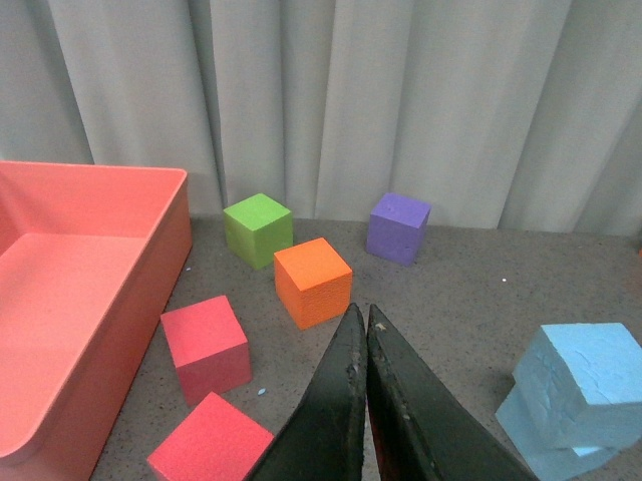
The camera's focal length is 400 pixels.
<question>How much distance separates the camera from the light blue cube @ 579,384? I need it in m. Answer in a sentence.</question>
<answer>The camera is separated from the light blue cube @ 579,384 by 0.242 meters.</answer>
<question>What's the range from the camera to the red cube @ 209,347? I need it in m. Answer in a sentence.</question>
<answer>Looking through the camera, the red cube @ 209,347 is about 0.319 meters away.</answer>
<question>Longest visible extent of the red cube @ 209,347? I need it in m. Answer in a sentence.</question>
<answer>At full length, the red cube @ 209,347 measures close to 0.081 meters.</answer>
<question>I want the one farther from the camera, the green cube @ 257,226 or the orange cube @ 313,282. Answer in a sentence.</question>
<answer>Measured from the camera, the farther of the green cube @ 257,226 and the orange cube @ 313,282 is the green cube.</answer>
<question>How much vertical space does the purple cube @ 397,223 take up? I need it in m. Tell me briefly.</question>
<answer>The purple cube @ 397,223 rises 0.062 meters from the table.</answer>
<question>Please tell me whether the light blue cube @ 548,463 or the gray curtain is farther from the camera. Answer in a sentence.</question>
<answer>Of the pair the light blue cube @ 548,463 and the gray curtain, the one farther out is the gray curtain.</answer>
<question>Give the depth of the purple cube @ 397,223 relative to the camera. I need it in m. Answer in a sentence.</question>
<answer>The estimated depth of the purple cube @ 397,223 from the camera is 0.483 meters.</answer>
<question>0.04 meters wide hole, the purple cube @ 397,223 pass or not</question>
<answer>Nope</answer>
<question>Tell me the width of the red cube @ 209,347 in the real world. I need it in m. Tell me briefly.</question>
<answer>For the red cube @ 209,347, the width is 0.057 meters.</answer>
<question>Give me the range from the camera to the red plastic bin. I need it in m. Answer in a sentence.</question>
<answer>The camera sees the red plastic bin at a depth of 0.492 meters.</answer>
